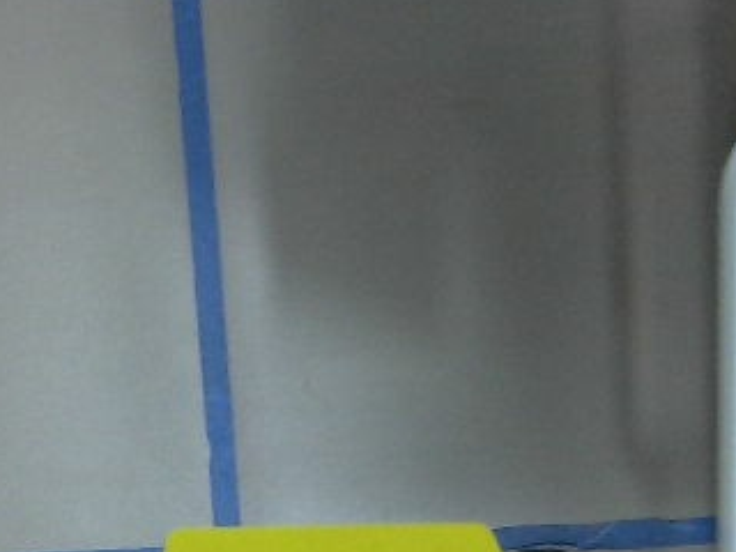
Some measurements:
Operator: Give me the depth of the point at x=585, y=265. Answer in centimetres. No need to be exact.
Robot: Maybe 39 cm.
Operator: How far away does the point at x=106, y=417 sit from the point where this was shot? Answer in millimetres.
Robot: Approximately 394 mm.
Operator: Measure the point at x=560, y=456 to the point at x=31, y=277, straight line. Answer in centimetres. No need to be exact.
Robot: 20 cm
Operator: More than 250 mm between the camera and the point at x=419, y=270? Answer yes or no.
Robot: yes
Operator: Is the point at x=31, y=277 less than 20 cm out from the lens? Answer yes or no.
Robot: no
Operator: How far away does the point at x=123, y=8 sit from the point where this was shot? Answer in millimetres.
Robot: I'd say 362 mm.
